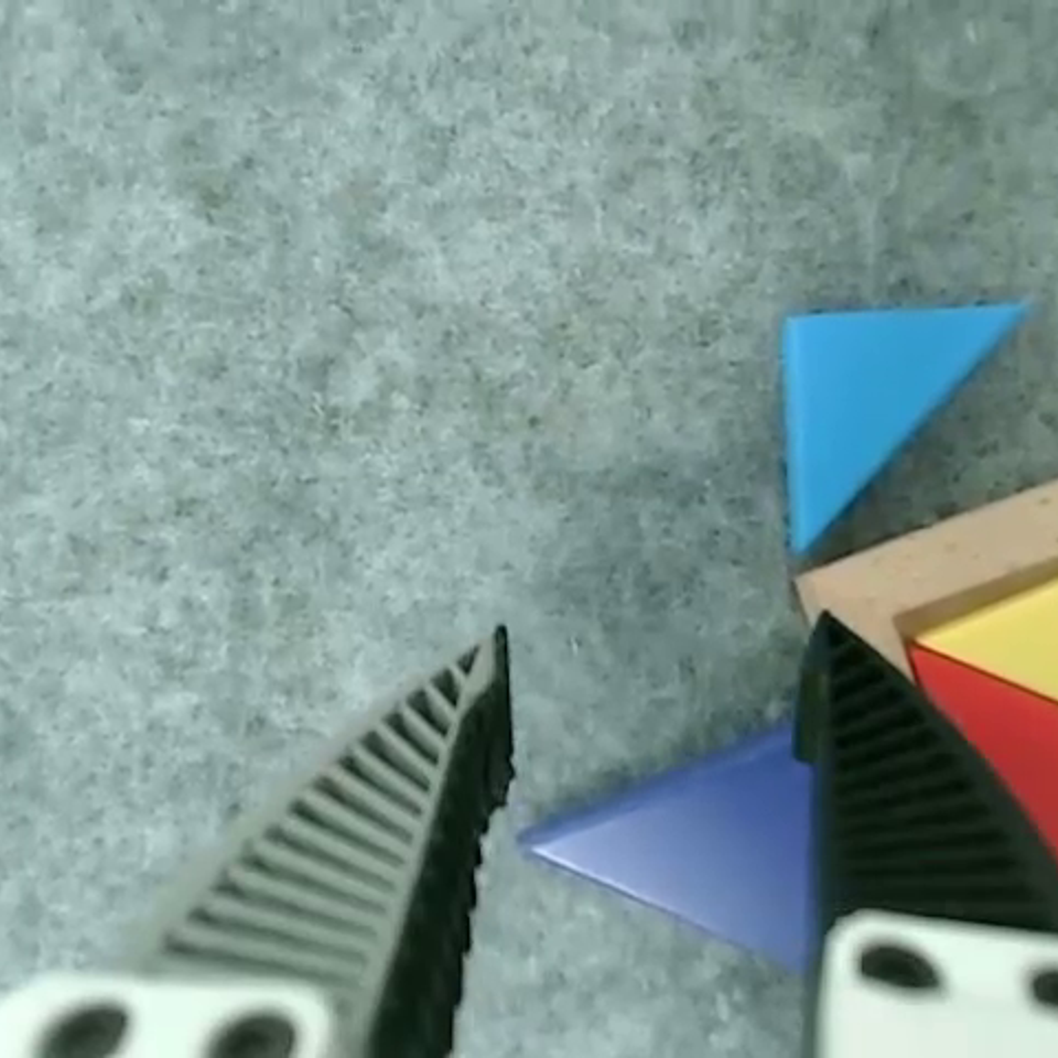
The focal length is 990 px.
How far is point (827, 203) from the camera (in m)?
0.158
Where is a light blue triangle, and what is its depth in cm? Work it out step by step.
Location: (867, 391)
Edge pixels: (787, 318), (912, 433)
Size in the image = √((912 - 787)² + (433 - 318)²) = 170 px
Real size ≈ 2.5 cm
Depth = focal length · real size / size in the image = 990 · 2.5 / 170 = 14.6 cm
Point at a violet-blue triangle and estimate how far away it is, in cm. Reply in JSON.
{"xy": [699, 851], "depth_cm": 14.5}
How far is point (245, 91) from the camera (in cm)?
16.8
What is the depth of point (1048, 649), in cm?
13.8
